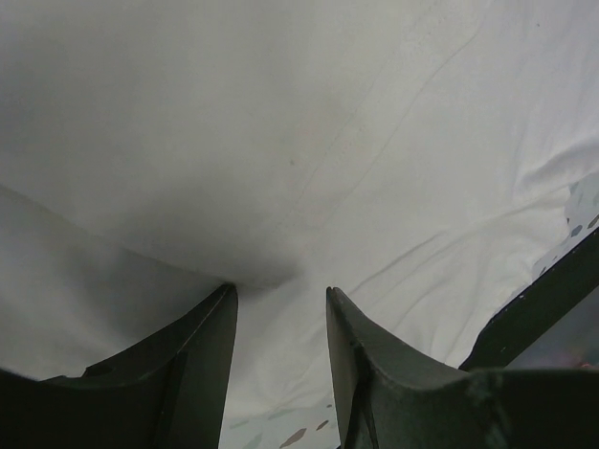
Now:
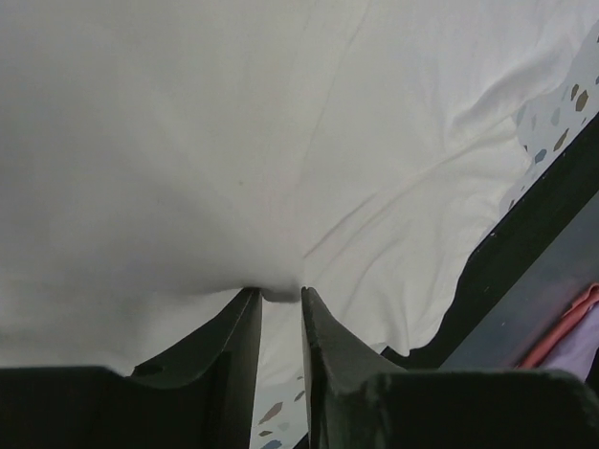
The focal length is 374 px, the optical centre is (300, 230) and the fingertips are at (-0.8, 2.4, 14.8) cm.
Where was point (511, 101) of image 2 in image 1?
[576, 171]
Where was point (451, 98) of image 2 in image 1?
[527, 155]
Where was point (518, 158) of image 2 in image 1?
[559, 227]
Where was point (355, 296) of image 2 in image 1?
[395, 330]
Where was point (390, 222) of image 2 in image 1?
[448, 263]
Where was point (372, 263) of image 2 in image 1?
[420, 300]
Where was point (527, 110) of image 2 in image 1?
[579, 186]
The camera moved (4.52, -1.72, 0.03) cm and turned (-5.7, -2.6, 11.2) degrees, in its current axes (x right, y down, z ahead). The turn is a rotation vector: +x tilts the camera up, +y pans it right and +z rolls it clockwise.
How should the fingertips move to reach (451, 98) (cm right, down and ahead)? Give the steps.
Match in image 1: (527, 155)
Lens distortion: small
With the camera's turn undone = (527, 155) rotated by (5.7, 2.6, -11.2) degrees = (535, 65)
Disparity in x = 535 − 451 = 84 px
Pixels from centre = 535 − 300 = 235 px
Depth = (focal length × move right − pixels from centre × move ahead) ÷ disparity = (374 × 4.52 − 235 × 0.03) ÷ 84 = (1690.48 − 7.05) ÷ 84 = 1683.43 ÷ 84 = 20.0 cm
Right of the camera = (x − centre x) × depth ÷ focal length = (451 − 300) × 20.0 ÷ 374 = 8.1 cm
Down from the camera = (y − centre y) × depth ÷ focal length = (98 − 230) × 20.0 ÷ 374 = -7.1 cm
From the fingertips = (right, down, depth) − fingertips = (8.1, -7.1, 20.0) − (-0.8, 2.4, 14.8) = (8.9, -9.5, 5.2) cm
If I closed now, would that point be between the fingertips? no
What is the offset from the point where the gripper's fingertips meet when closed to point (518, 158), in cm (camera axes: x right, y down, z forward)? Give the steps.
Match in image 1: (559, 227)
Lens distortion: small
With the camera's turn undone = (559, 227) rotated by (5.7, 2.6, -11.2) degrees = (579, 135)
Disparity in x = 579 − 518 = 61 px
Pixels from centre = 579 − 300 = 279 px
Depth = (focal length × move right − pixels from centre × move ahead) ÷ disparity = (374 × 4.52 − 279 × 0.03) ÷ 61 = (1690.48 − 8.37) ÷ 61 = 1682.11 ÷ 61 = 27.6 cm
Right of the camera ≈ 16.3 cm
Down from the camera ≈ -5.4 cm
From the fingertips = (right, down, depth) − fingertips = (16.3, -5.4, 27.6) − (-0.8, 2.4, 14.8) = (17.1, -7.8, 12.8) cm
If I closed now, would that point be between the fingertips? no
